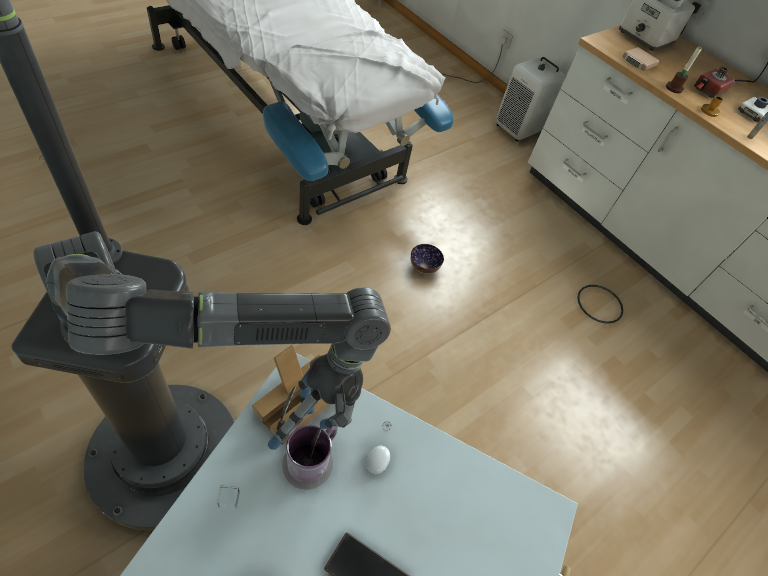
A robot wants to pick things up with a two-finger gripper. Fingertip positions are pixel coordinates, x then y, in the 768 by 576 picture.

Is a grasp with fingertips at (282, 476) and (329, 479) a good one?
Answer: No

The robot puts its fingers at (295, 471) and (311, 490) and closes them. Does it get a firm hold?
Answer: No

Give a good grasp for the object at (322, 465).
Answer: [[284, 464], [331, 461]]

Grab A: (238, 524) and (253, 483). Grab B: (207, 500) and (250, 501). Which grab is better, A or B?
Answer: B

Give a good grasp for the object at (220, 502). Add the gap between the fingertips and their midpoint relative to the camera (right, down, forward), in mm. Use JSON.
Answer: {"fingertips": [[214, 498], [243, 500]], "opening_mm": 56, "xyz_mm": [-299, 408, 1033]}

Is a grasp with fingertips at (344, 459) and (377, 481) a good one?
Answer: No

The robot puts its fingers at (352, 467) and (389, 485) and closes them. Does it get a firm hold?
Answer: No

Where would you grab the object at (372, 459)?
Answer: [[364, 453], [390, 469]]

